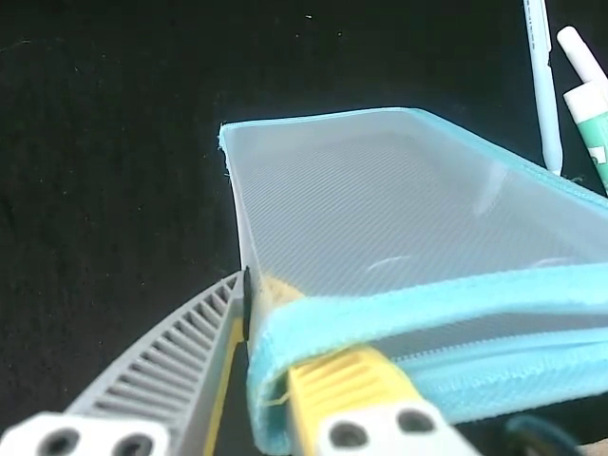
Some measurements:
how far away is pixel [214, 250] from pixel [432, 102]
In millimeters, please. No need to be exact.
174
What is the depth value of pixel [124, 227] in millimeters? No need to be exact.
274
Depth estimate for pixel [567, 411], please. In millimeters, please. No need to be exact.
270
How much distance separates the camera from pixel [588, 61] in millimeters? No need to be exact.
290
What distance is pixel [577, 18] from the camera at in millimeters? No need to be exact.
296
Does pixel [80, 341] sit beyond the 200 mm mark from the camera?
yes
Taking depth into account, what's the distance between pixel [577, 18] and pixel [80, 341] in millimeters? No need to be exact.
392
